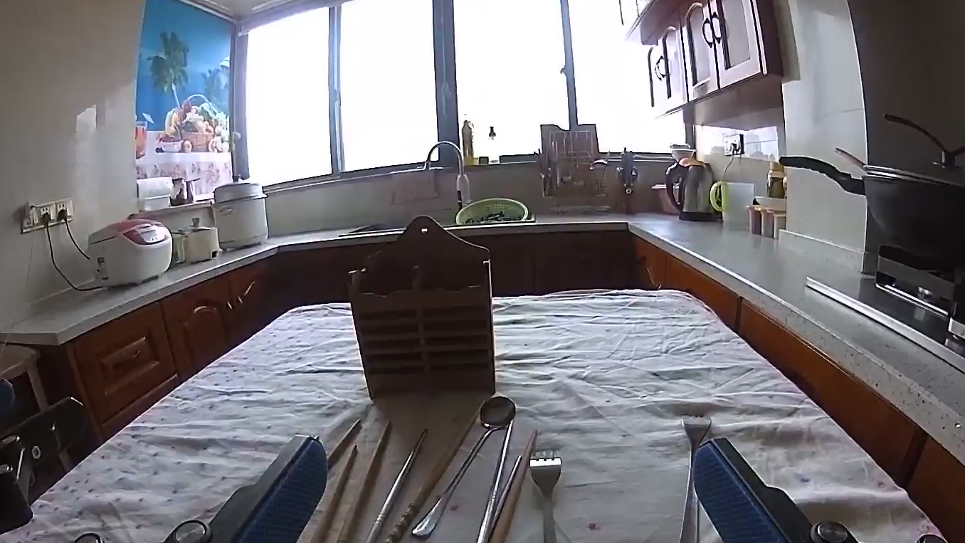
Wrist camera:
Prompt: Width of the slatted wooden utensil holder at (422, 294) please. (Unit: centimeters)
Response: 14.5 cm

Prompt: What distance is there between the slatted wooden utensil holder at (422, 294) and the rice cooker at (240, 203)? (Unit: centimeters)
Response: 171.3 cm

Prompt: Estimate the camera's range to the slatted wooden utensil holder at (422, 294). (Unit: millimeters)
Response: 434 mm

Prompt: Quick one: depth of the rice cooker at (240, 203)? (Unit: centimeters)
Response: 165.3 cm

